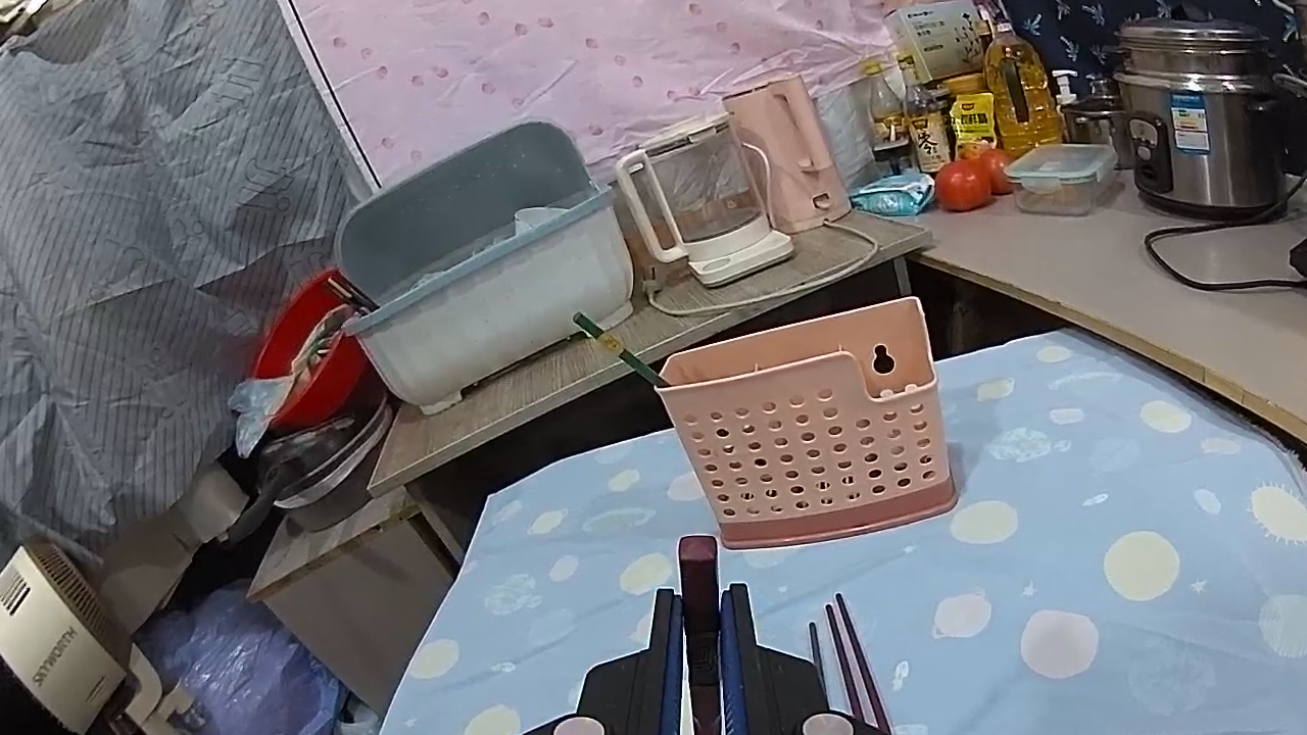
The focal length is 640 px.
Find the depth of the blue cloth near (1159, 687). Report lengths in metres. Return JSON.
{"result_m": 0.257}
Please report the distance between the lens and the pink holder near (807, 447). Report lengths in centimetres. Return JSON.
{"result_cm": 42.5}
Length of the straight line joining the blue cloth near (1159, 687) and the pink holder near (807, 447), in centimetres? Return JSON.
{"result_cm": 27.4}
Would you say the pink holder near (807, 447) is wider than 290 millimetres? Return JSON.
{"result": false}
